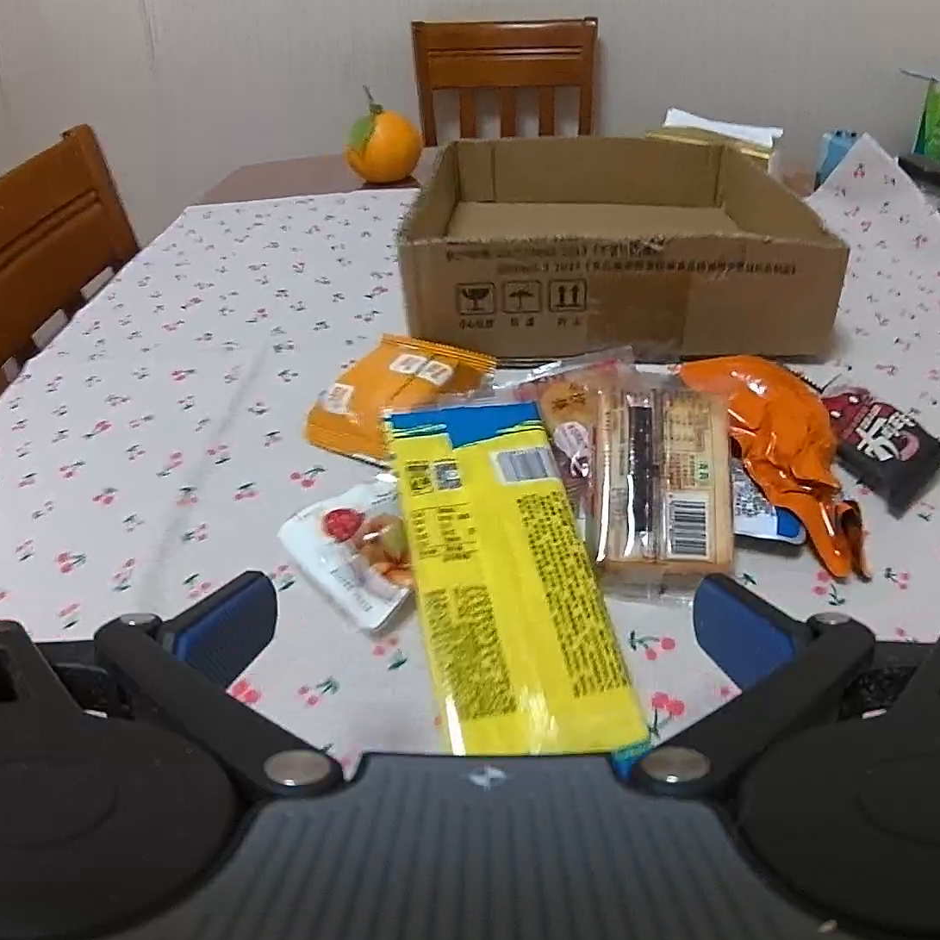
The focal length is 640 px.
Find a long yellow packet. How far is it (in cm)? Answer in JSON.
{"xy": [512, 589], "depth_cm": 21.4}
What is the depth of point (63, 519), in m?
0.277
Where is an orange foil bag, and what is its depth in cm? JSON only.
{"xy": [787, 451], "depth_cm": 26.0}
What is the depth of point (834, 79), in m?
1.182
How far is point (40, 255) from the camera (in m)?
0.492
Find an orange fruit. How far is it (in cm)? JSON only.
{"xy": [384, 146], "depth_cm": 60.7}
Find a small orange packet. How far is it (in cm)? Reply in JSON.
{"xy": [391, 400], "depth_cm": 29.6}
